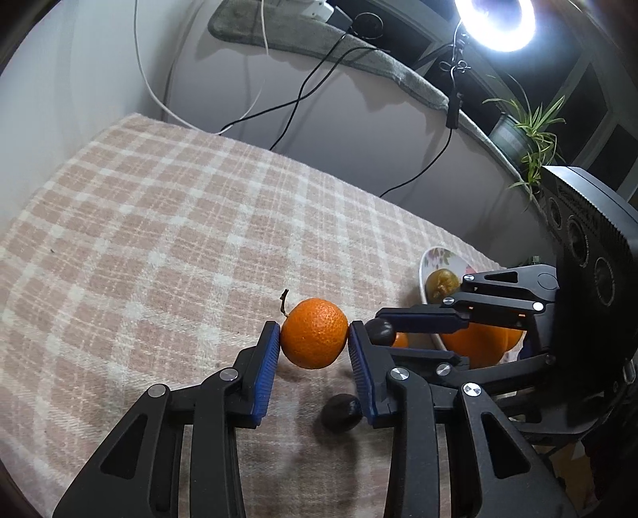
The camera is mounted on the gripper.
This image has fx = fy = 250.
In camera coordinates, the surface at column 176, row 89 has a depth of 301 mm.
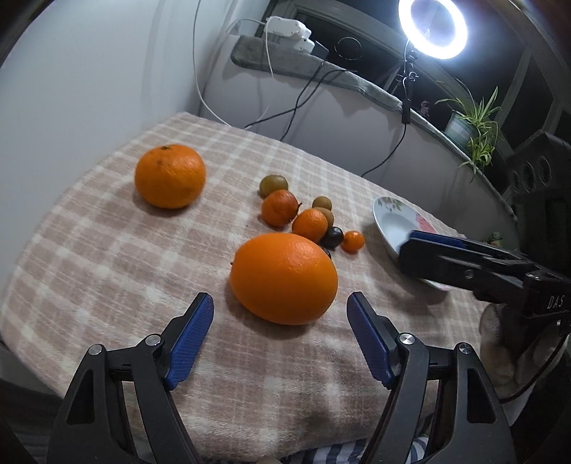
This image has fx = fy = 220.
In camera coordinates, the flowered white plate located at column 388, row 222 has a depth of 314 mm.
